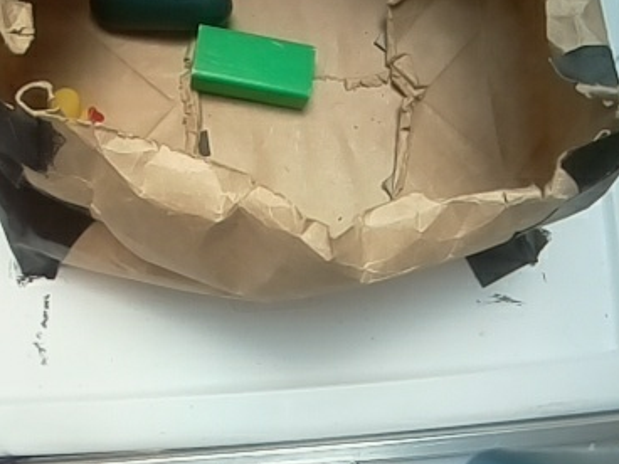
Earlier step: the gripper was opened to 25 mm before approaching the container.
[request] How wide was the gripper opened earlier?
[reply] 25 mm
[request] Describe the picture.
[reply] An open brown paper container, taped down with black tape on a white surface, holds a bright green block, a dark teal object and a small yellow and red item.
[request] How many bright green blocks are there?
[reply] One
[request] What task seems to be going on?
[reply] Picking or placing objects in a paper bin
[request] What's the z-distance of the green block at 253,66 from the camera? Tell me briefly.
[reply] Depth: 32.7 centimeters.
